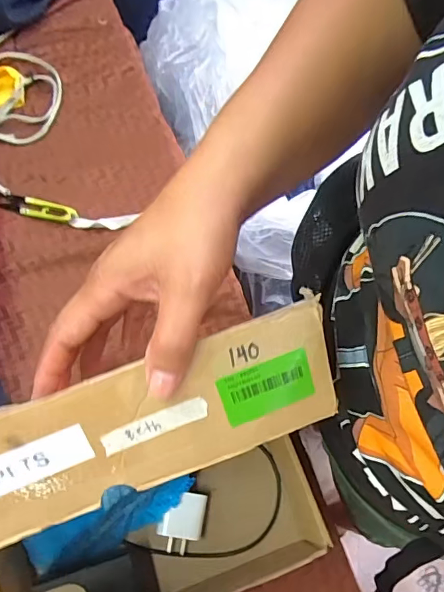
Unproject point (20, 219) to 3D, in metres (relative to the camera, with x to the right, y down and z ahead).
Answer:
(-0.239, -0.084, 0.580)

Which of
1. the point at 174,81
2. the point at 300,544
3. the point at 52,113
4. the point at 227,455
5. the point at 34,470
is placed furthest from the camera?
the point at 174,81

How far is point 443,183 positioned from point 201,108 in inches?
21.90

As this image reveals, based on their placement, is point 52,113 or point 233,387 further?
point 52,113

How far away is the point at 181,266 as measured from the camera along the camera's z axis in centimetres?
22.0

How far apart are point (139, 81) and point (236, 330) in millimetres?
519

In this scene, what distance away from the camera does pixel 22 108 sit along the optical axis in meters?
0.642

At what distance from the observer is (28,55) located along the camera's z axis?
0.668 meters

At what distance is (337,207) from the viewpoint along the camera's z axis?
41.9cm

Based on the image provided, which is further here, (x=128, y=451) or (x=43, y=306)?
(x=43, y=306)

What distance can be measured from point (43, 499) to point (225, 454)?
0.319 ft

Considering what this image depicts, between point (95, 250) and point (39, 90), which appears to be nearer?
point (95, 250)

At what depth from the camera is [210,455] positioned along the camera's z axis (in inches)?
9.54

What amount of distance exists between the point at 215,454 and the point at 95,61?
0.606m

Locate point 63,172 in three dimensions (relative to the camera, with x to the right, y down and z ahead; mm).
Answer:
(-192, -142, 603)

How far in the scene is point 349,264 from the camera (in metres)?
0.330

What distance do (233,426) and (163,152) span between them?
45.0 cm

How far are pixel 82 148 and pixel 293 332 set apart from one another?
18.78 inches

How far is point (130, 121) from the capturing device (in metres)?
0.634

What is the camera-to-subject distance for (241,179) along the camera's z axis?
0.243 m

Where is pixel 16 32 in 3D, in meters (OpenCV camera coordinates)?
(-0.266, -0.330, 0.675)

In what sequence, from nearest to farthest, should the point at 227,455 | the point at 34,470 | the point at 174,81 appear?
the point at 34,470
the point at 227,455
the point at 174,81

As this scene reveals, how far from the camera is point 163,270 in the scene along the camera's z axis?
0.734 feet
